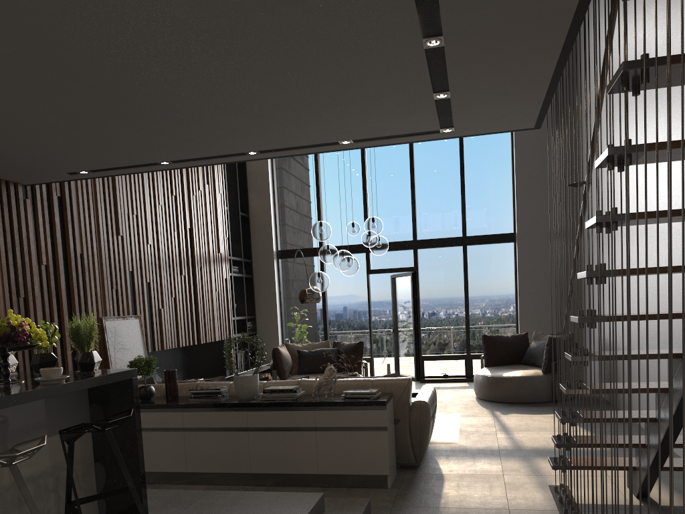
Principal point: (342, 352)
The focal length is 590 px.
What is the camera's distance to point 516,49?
9.37ft

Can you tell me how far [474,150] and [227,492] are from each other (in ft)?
26.7

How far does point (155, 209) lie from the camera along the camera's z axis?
286 inches

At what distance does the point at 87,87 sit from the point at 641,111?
17.2ft

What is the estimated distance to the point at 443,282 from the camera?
1038 cm

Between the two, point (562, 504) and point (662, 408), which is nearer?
point (662, 408)

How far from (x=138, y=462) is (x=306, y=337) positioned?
7735mm

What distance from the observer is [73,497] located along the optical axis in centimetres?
324

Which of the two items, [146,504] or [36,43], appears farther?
[146,504]

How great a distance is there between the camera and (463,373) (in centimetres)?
1042

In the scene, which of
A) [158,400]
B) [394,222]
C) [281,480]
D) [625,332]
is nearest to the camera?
[281,480]

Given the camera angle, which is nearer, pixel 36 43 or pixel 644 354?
pixel 36 43

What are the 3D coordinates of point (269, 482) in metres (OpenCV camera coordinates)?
(-0.60, 1.07, 4.81)

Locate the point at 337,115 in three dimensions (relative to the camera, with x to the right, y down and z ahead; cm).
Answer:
(-3, -150, 370)

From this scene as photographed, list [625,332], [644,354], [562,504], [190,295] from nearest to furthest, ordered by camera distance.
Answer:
[644,354], [562,504], [625,332], [190,295]

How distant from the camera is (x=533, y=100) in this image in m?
3.62

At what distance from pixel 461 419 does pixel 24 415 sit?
5.17 m

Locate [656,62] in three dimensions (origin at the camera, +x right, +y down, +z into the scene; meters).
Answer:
(1.00, -0.93, 1.87)

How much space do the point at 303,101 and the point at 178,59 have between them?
86 centimetres

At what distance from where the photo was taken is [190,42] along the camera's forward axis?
8.53ft

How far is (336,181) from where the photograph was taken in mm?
10624

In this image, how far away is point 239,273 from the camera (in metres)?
10.4

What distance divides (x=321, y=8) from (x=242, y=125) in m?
1.56
